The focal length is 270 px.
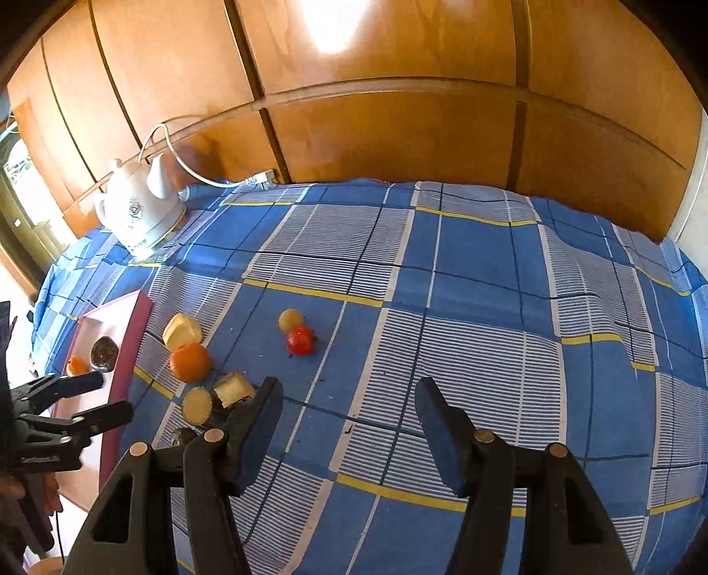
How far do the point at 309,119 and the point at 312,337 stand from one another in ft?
1.113

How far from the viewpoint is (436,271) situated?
0.263 metres

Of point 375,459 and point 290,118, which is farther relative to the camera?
point 290,118

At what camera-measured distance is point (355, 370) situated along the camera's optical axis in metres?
0.220

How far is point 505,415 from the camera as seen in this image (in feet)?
0.567

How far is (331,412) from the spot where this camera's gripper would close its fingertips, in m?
0.086

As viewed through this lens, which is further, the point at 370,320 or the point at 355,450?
the point at 370,320

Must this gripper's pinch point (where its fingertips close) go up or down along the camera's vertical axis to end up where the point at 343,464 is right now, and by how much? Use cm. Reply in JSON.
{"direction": "down", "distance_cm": 7.7}

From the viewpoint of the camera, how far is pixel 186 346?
0.223m

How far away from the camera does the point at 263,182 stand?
1.430ft

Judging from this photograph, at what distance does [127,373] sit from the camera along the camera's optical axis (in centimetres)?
23.5

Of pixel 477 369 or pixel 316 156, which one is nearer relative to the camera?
pixel 477 369

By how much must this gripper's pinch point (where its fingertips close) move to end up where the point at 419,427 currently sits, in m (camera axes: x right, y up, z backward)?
(0.052, -0.051, -0.053)

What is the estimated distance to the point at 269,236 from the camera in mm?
346

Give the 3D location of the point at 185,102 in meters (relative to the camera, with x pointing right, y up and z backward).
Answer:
(-0.305, 0.387, -0.330)

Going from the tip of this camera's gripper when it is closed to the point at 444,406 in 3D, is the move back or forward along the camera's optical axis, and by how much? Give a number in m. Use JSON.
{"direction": "back", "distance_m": 0.041}

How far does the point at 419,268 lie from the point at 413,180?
20.3 cm

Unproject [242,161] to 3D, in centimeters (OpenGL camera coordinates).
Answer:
(-20.0, 28.1, -43.6)

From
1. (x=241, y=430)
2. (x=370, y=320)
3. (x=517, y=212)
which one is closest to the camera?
(x=241, y=430)

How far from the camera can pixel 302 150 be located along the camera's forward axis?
396 mm

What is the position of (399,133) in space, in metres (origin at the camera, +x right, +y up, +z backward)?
(0.075, 0.255, -0.331)

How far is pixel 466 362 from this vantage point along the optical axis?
20.5 cm

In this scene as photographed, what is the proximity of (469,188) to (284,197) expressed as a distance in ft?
0.940

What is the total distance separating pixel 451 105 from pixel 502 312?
0.281 m

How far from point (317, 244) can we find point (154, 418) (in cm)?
27.2

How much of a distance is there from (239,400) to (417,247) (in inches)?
9.20

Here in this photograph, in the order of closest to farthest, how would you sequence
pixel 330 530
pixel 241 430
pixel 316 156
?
1. pixel 241 430
2. pixel 330 530
3. pixel 316 156
